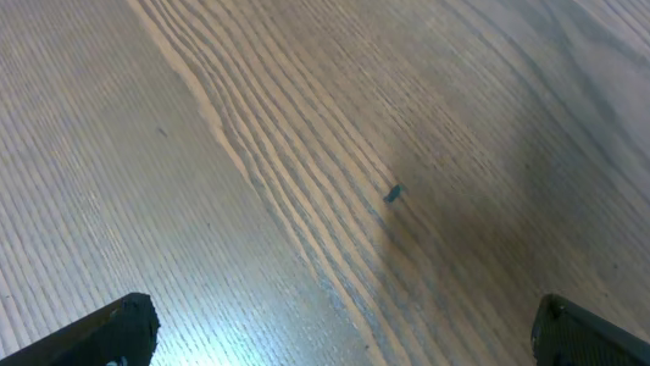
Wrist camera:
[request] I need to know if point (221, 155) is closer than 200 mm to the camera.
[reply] no
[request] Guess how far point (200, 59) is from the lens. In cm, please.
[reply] 30.4 cm
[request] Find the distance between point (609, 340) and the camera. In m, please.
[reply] 0.065 m
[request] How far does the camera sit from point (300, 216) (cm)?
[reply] 26.6 cm
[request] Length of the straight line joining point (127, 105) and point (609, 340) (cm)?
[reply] 31.3 cm
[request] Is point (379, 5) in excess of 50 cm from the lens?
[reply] no
